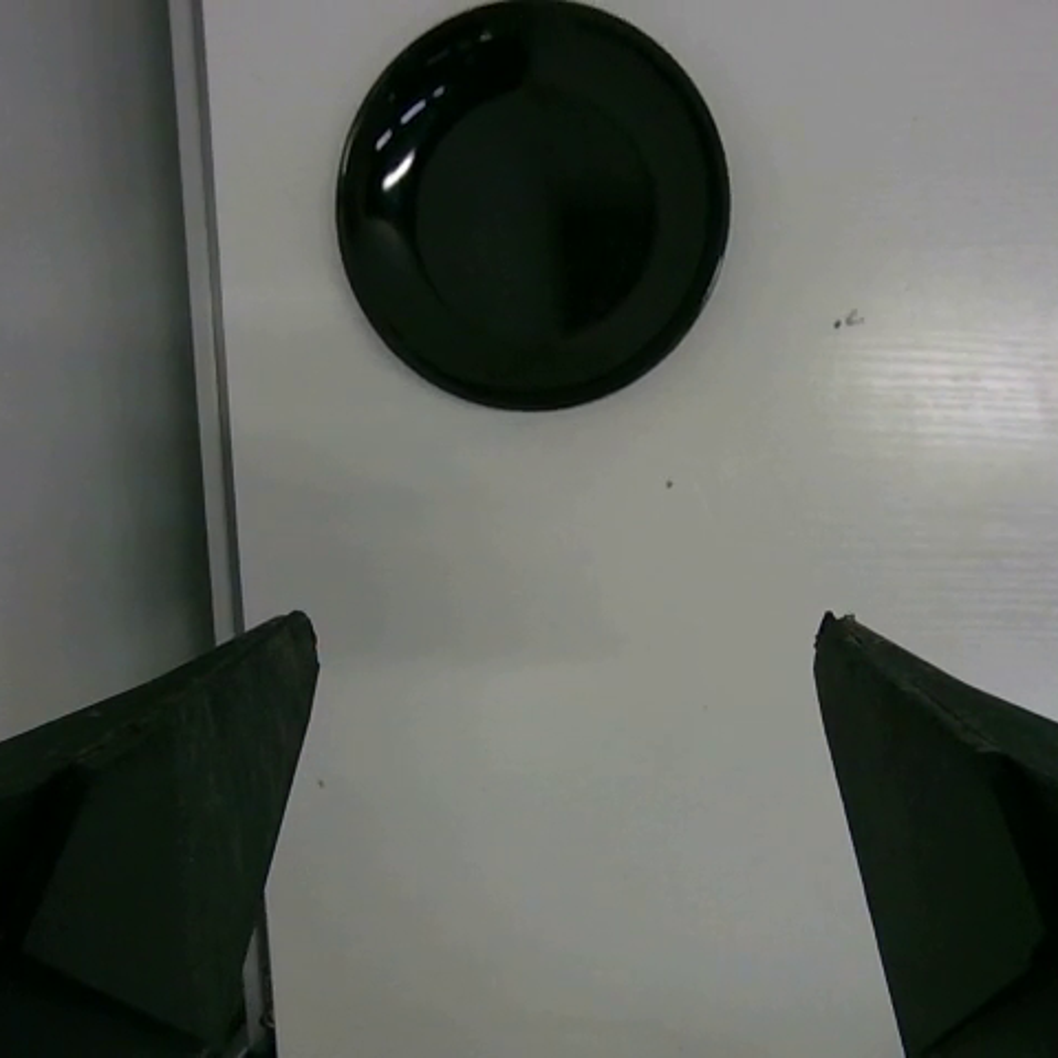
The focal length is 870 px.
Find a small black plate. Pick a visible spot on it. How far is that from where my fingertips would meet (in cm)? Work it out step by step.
Where the fingertips would meet: pixel (562, 637), depth ≈ 14.9 cm
Small black plate: pixel (536, 177), depth ≈ 32.6 cm
Forward = object depth - fingertip depth = 32.6 - 14.9 = 17.7 cm
Right of the fingertips ≈ -1.8 cm
Down from the fingertips ≈ -15.2 cm
Total distance = √(forward² + right² + down²) = √(17.7² + (-1.8)² + (-15.2)²) = 23.4 cm
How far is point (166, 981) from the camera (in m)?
0.099
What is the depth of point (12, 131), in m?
0.319
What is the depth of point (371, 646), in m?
0.376
